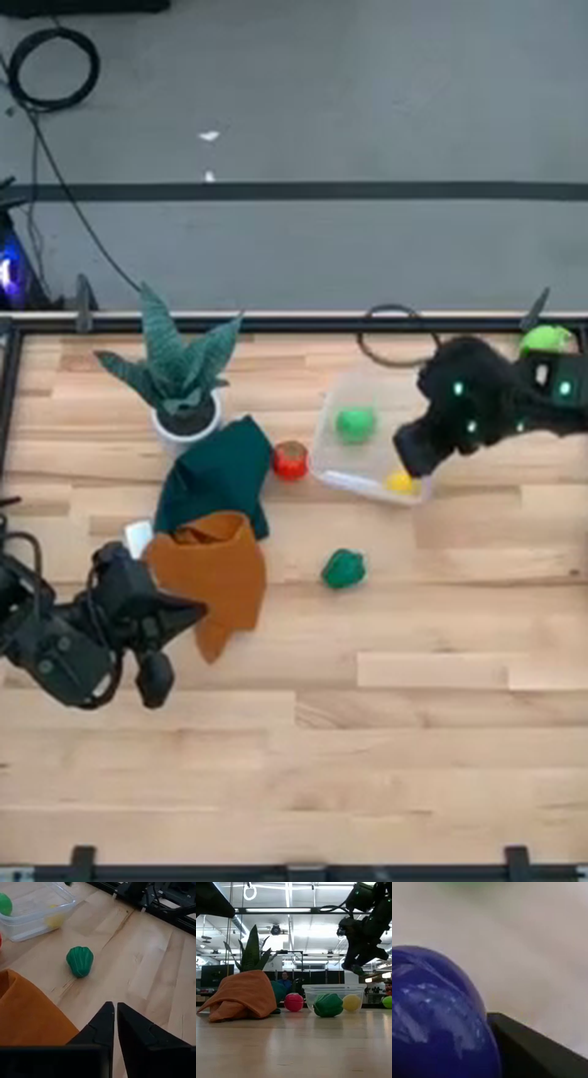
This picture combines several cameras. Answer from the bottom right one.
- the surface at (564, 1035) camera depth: 23.1 centimetres.
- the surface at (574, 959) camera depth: 23.5 centimetres.
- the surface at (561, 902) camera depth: 23.8 centimetres.
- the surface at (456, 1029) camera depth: 8.0 centimetres.
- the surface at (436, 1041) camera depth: 7.9 centimetres.
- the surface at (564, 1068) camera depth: 8.1 centimetres.
